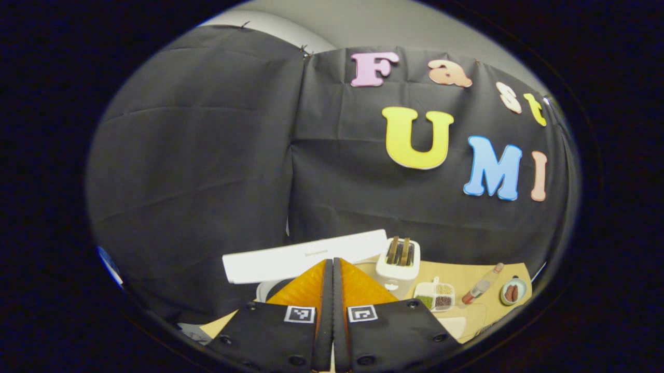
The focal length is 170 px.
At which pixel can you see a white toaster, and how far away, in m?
(398, 269), 0.409 m

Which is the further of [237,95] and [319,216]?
[319,216]

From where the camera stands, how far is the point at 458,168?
2.078 ft

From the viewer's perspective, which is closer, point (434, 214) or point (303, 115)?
point (434, 214)

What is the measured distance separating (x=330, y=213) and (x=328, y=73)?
101.6 cm

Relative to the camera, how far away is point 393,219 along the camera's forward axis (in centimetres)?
83.0

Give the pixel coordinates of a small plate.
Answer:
[514, 291]

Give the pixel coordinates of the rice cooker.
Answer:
(270, 290)

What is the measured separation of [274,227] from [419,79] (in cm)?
130.2

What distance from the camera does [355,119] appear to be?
2.658ft

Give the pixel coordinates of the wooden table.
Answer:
(466, 283)

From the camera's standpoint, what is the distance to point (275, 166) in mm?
880

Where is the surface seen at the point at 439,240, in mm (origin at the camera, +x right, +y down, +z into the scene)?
(590, 315, 726)

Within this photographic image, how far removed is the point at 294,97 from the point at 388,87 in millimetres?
567

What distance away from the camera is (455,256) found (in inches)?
26.86

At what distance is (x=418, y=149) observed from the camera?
71.9 centimetres

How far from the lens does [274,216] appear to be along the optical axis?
36.49 inches

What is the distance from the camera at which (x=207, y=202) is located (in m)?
0.603

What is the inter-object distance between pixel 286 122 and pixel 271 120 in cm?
10.0

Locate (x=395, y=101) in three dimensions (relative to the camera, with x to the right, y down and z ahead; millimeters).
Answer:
(333, -524, 709)

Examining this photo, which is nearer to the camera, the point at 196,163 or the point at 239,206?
the point at 196,163
